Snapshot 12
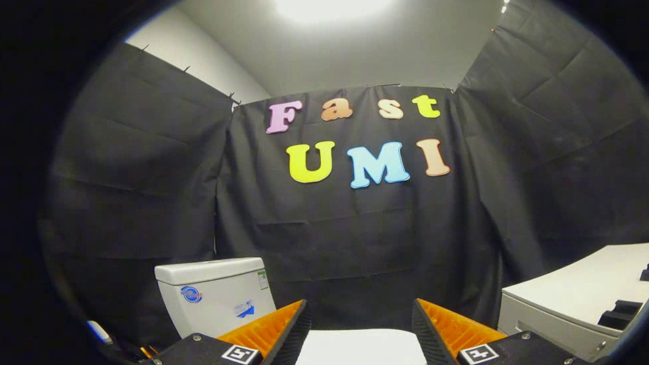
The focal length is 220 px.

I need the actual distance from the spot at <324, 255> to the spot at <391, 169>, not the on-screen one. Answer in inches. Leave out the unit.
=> 27.4
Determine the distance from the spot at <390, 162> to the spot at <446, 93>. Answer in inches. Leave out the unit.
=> 37.4
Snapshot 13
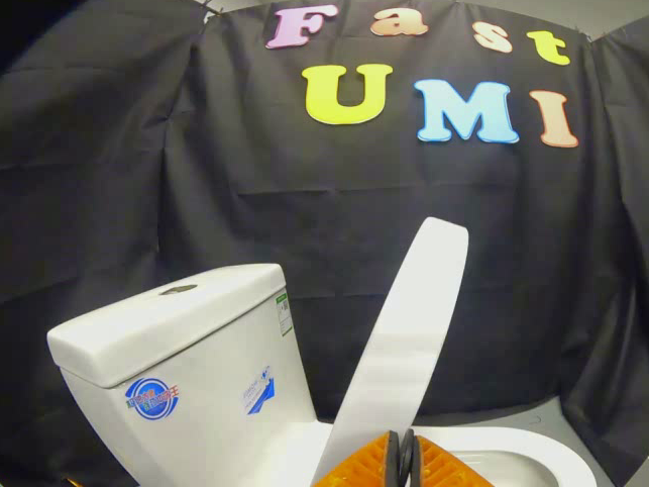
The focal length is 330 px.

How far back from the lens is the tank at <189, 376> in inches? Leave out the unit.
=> 10.1
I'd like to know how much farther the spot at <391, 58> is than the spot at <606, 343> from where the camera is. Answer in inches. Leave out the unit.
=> 14.5
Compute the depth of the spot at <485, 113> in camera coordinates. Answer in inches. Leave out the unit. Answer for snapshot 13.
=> 40.7
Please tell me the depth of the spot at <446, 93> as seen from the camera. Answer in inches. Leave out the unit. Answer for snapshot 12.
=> 58.2
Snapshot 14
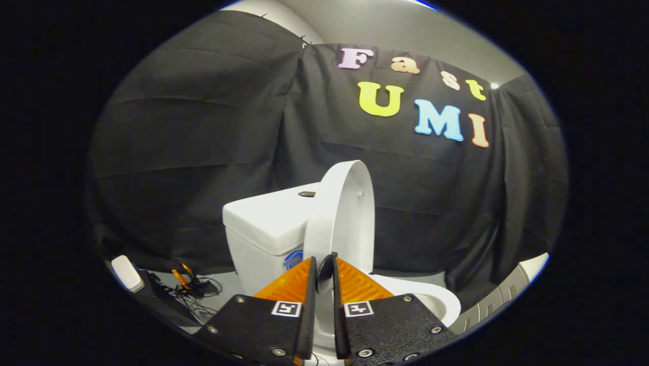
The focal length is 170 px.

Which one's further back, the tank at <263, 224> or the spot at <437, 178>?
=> spot at <437, 178>
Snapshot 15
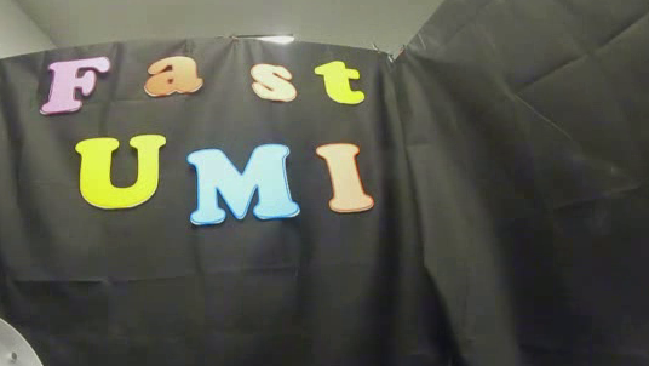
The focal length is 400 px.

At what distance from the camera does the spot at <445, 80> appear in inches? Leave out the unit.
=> 54.6
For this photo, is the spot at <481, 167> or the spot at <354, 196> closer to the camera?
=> spot at <481, 167>
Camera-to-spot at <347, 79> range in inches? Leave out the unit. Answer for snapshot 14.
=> 40.7
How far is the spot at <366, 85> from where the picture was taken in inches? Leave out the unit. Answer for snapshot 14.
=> 40.0
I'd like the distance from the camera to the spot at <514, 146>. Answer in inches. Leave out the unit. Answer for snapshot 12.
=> 29.8
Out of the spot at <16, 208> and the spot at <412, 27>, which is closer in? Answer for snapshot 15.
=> spot at <16, 208>
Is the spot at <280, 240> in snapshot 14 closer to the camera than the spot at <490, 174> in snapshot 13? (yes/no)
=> yes
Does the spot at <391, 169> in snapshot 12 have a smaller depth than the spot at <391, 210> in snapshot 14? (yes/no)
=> no
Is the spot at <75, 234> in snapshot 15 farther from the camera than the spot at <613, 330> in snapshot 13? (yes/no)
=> yes
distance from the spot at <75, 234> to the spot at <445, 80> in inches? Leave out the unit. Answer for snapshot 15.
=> 56.3
